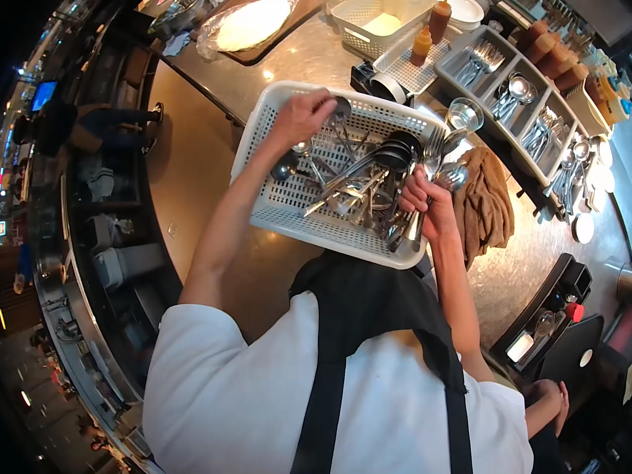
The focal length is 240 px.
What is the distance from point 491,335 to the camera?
0.495 meters

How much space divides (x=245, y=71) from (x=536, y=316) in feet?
3.465

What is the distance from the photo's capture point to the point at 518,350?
435mm

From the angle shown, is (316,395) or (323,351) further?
(323,351)

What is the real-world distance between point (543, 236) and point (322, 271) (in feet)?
1.964

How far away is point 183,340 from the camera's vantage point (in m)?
0.203

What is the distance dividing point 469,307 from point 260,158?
43.5cm

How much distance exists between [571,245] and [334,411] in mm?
783

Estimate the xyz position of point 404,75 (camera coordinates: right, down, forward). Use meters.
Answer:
(0.208, -0.411, 0.482)

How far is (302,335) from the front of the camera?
0.791ft

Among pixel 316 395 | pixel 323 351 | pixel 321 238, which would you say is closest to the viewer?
pixel 316 395

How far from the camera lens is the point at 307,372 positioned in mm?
186

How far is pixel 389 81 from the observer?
1.336 ft

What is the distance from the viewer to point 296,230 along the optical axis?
1.494ft

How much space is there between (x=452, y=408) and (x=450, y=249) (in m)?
0.263

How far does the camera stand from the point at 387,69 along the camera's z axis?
1.601 feet

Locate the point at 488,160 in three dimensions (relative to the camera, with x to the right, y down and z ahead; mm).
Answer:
(398, -185, 443)

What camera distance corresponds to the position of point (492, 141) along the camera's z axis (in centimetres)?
43.7

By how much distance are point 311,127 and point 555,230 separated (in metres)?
0.690

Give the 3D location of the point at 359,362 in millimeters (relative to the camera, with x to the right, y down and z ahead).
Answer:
(39, 118, 203)

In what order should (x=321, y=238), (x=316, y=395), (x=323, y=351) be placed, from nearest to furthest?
(x=316, y=395)
(x=323, y=351)
(x=321, y=238)
